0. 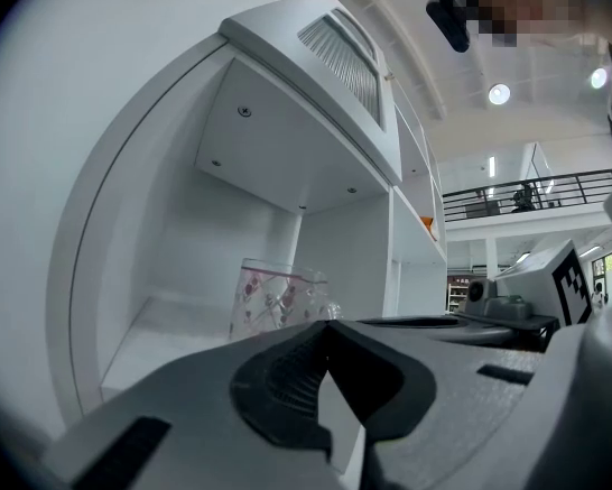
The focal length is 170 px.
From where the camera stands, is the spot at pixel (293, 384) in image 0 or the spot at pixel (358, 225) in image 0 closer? The spot at pixel (293, 384) in image 0.
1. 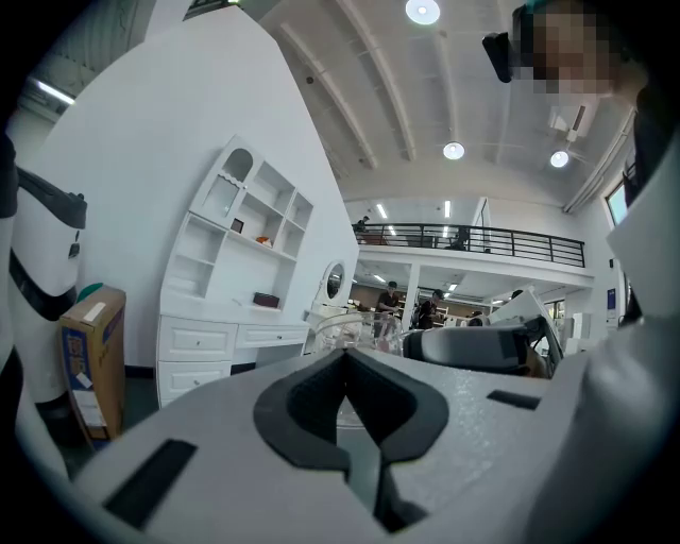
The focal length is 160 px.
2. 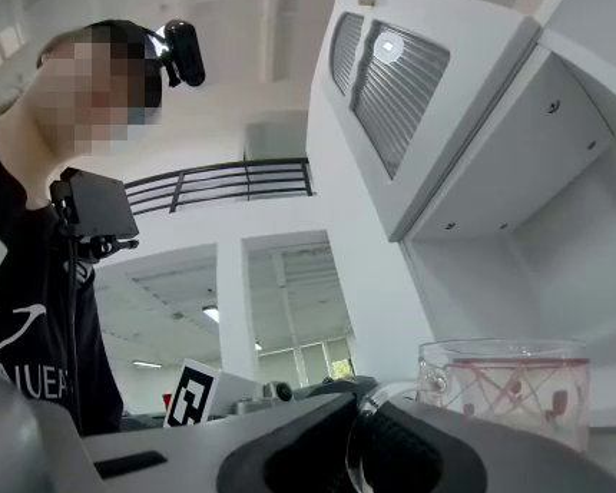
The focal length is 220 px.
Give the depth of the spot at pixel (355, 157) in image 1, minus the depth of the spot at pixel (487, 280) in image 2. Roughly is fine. 372 centimetres.
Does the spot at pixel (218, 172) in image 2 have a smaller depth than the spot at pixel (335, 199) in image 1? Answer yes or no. No.
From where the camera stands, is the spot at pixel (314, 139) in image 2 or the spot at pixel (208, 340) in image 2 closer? The spot at pixel (314, 139) in image 2.
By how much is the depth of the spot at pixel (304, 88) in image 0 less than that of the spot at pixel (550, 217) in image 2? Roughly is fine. 9 centimetres.
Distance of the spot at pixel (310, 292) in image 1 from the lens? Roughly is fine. 210 centimetres.
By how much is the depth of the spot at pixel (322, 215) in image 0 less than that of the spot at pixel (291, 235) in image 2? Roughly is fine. 172 centimetres.
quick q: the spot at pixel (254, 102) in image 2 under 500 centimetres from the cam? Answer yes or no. Yes.
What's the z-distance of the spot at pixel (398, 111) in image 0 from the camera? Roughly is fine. 37 centimetres.
